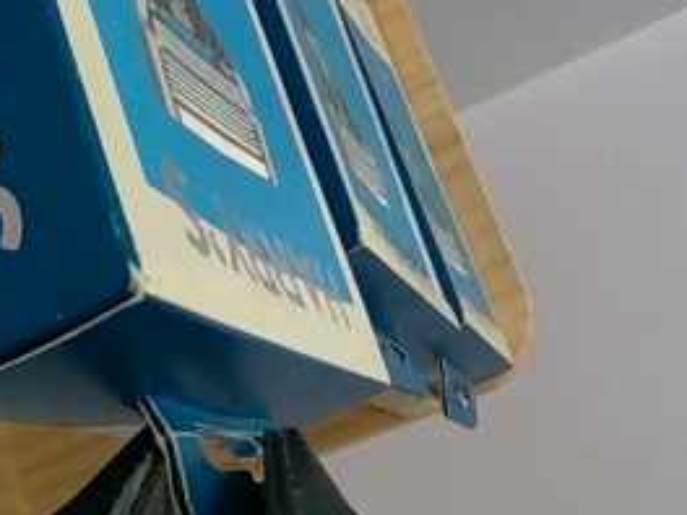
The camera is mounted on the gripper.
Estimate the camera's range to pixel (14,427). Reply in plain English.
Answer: That's 20.2 inches.
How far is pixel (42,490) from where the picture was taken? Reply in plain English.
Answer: 19.7 inches.
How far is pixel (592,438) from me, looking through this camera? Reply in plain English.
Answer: 29.2 inches.
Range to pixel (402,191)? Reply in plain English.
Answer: It's 13.4 inches away.
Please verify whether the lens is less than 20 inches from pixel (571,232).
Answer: No
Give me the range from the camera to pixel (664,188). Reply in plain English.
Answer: About 30.2 inches.
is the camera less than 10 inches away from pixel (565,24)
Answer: No
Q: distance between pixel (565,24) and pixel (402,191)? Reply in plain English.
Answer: Approximately 18.0 inches.
